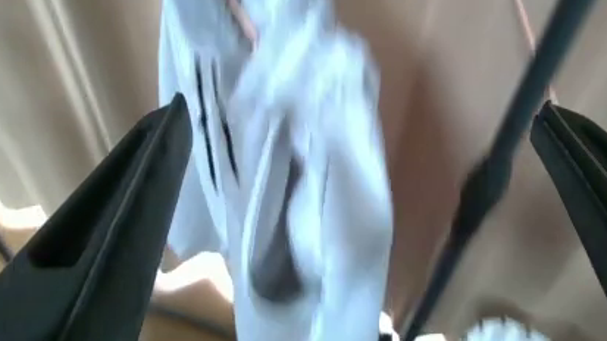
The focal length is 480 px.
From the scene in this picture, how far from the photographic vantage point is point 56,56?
2.182ft

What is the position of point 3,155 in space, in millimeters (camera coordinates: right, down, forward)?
(-584, -31, 952)

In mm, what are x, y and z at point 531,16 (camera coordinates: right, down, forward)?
(228, -153, 451)

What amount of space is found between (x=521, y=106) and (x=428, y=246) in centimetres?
50.2

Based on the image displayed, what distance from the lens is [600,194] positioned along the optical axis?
12.2 centimetres

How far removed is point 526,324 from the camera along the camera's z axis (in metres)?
0.724

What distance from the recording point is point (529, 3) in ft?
1.447

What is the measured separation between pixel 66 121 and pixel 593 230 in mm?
783

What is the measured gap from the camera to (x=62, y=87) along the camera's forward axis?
0.707 meters

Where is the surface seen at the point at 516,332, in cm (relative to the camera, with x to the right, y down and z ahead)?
(30.5, 23.2, 67.4)

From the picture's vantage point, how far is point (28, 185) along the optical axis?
1.042 m

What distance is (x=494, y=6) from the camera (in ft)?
1.494

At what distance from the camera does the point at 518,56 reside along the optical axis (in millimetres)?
489

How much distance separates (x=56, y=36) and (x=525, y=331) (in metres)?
0.786

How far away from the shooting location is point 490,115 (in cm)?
55.9
